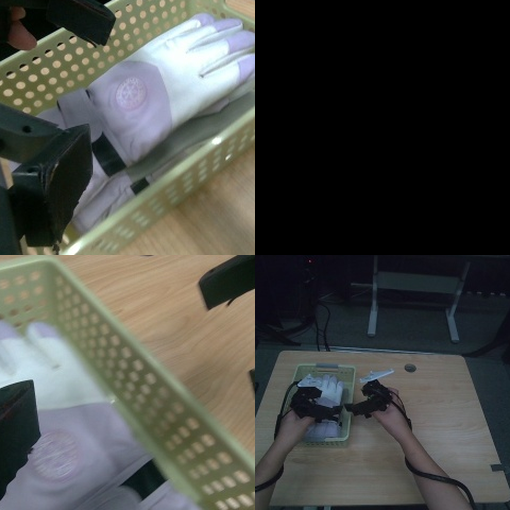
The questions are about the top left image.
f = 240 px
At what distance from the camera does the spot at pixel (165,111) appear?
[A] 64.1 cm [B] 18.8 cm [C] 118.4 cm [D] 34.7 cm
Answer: [B] 18.8 cm
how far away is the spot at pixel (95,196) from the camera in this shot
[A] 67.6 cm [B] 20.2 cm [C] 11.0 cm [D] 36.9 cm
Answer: [B] 20.2 cm
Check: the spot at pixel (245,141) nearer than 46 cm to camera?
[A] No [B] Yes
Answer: [B] Yes
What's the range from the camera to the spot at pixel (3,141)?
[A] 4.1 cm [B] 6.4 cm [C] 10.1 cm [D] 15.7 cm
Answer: [C] 10.1 cm
